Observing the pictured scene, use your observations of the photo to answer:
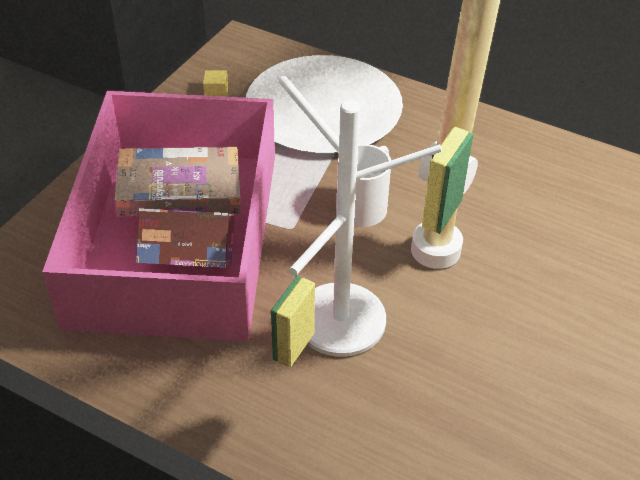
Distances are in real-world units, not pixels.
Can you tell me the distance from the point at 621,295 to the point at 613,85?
1587 millimetres

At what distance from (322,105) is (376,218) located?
29.6 centimetres

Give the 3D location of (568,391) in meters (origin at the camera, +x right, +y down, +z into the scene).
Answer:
(0.325, 0.198, 1.234)

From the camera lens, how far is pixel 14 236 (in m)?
1.415

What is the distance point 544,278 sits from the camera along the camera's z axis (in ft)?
4.498

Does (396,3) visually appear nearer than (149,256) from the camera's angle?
No

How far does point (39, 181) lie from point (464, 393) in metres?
1.575

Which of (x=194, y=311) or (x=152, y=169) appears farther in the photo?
(x=152, y=169)

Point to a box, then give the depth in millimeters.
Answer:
(185, 238), 1310 millimeters

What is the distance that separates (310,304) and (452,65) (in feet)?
1.156

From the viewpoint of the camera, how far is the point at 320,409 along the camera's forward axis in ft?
3.969

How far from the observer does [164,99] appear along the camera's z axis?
4.799 feet

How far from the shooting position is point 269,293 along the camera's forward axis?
1.344m

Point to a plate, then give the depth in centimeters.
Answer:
(326, 96), 165.5 centimeters

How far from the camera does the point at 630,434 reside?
1190 mm

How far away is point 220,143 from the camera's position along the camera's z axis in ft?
4.988

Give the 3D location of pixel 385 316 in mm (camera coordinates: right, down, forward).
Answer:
(91, 106, 1303)

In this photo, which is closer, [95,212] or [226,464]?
[226,464]

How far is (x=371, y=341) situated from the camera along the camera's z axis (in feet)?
4.167
